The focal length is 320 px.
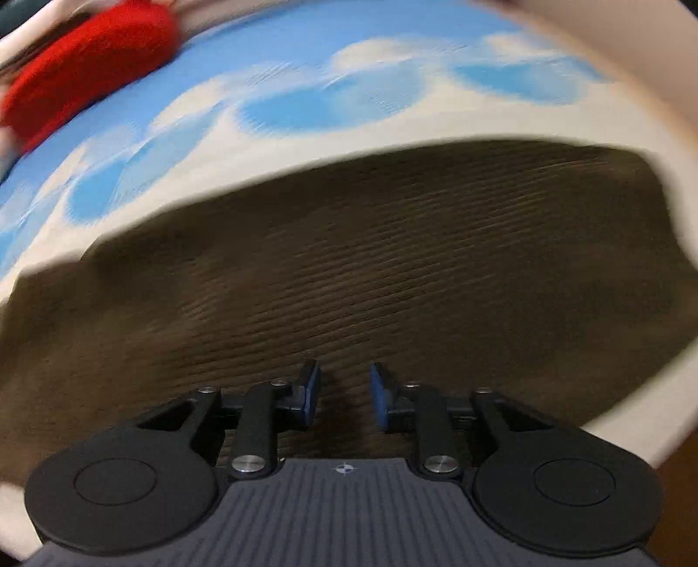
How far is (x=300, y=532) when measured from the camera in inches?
1.61

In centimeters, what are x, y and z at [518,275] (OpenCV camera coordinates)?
(11.0, -1.2, 19.0)

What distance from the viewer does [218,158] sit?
0.310m

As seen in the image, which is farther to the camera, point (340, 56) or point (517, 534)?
point (340, 56)

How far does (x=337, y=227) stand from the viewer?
0.209 metres

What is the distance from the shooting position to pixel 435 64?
1.220ft

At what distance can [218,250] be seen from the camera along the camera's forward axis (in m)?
0.200

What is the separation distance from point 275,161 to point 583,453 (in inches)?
12.13

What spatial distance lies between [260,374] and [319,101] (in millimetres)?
325

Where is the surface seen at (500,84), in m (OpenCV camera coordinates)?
(0.202, -0.275, 0.330)

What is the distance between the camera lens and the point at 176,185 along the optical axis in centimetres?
29.8

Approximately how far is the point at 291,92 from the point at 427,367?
0.386 metres

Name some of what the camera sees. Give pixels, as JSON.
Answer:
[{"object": "red blanket", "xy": [87, 66]}]

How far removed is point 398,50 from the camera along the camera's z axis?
0.411 metres

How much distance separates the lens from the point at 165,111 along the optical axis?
0.422 meters

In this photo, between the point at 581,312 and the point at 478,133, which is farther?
the point at 478,133

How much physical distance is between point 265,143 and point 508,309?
0.904ft

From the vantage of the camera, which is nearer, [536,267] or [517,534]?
[517,534]
